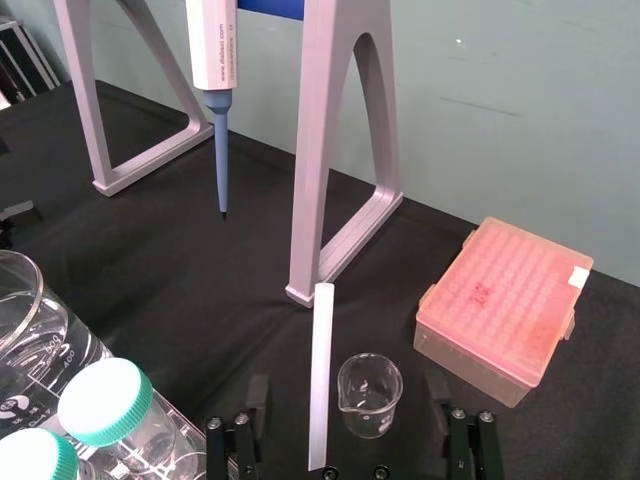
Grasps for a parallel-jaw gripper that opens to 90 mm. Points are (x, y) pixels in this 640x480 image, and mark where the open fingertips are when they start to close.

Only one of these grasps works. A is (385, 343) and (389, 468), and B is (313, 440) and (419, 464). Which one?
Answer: A

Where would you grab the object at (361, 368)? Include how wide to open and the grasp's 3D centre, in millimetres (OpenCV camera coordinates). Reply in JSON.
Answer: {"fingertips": [[322, 393], [415, 405]], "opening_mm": 60, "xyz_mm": [29, 100, 256]}

